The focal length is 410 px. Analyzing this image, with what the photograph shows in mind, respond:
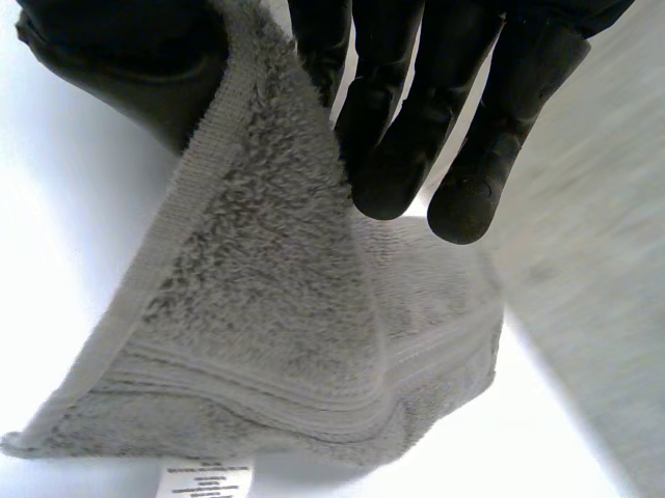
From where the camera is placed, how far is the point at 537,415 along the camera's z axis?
475 millimetres

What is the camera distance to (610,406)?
508mm

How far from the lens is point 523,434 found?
0.44m

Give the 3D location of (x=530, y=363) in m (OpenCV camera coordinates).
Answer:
(0.262, 0.154, 0.530)

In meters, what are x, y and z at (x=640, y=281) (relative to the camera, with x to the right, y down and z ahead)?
(0.370, 0.043, 0.481)

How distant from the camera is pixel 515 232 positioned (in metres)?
0.57

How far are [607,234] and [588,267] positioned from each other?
4.5 centimetres

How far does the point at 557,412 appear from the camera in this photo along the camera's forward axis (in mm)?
500

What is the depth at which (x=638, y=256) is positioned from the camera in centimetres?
48.1

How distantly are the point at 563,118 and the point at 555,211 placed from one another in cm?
12.0

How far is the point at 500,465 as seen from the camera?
15.69 inches

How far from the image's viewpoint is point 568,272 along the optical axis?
1.744ft

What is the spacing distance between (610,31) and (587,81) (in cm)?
5.8

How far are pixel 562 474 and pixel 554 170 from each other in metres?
0.36
